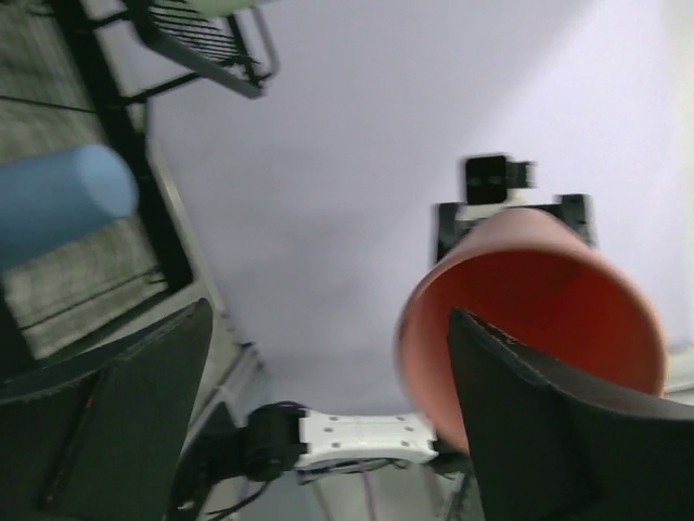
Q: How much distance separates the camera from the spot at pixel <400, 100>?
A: 73.2 centimetres
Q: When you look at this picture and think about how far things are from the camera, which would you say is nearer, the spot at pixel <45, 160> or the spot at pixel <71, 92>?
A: the spot at pixel <45, 160>
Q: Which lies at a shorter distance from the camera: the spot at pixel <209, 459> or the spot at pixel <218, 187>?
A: the spot at pixel <209, 459>
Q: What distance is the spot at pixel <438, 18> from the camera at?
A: 69.7 centimetres
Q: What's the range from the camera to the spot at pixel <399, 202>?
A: 77.7 centimetres
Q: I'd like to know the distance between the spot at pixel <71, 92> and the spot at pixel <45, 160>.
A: 31.8 centimetres
